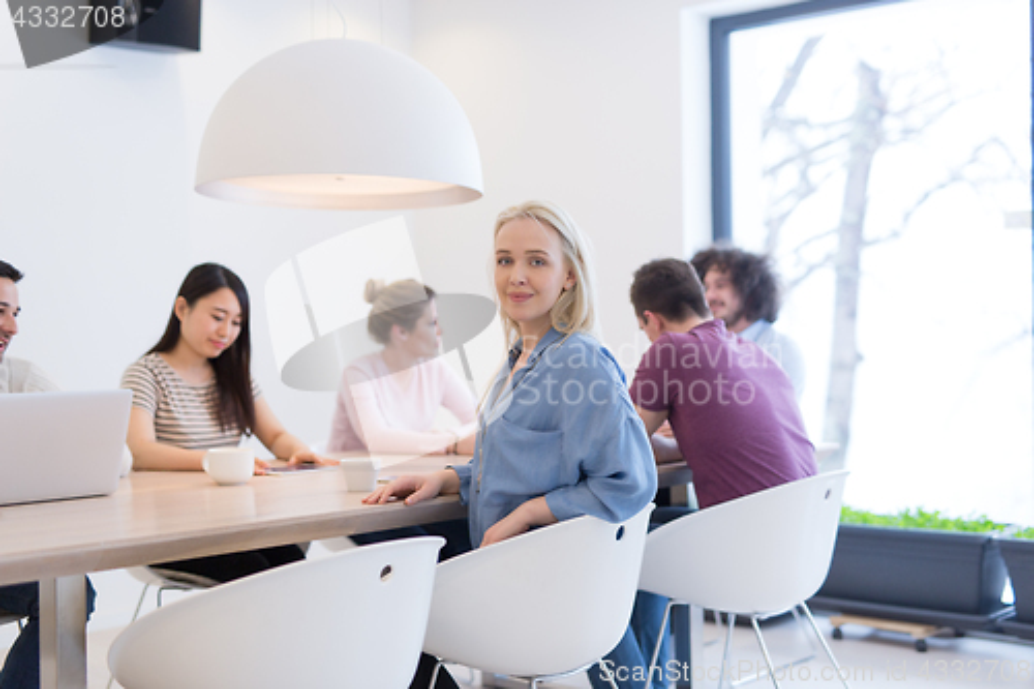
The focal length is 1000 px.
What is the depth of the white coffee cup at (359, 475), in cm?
189.3
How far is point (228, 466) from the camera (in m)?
2.018
